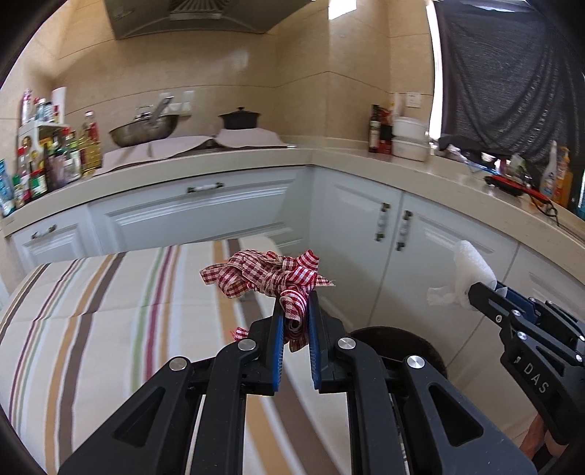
The beige countertop located at column 329, row 156 — depth?
Answer: Around 717 millimeters.
The crumpled red-and-white gingham ribbon located at column 266, row 272 — depth?
Answer: Around 120 millimeters.
The spot at column 471, row 293 — depth?
Answer: Around 124 millimeters.
The spot at column 470, row 245 — depth?
Answer: Around 138 millimeters.
The spot at column 243, row 219 — depth?
Answer: Around 769 millimeters.
The spot at column 239, row 318 — depth?
Answer: Around 289 millimeters.
What's the depth to the spot at column 137, row 286?
Answer: The spot at column 137, row 286 sits about 325 millimeters away.
